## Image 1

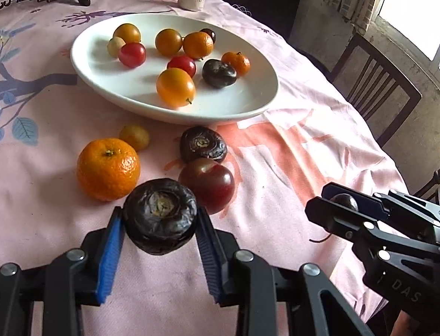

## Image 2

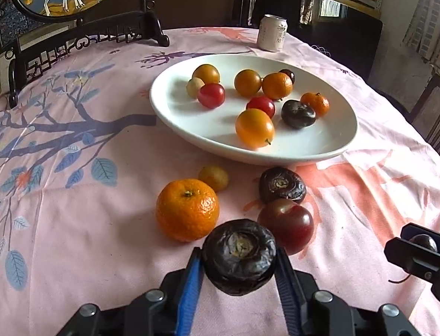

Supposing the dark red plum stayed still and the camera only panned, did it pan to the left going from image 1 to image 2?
yes
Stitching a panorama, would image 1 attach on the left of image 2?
no
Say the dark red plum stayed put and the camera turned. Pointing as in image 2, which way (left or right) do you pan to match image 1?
right
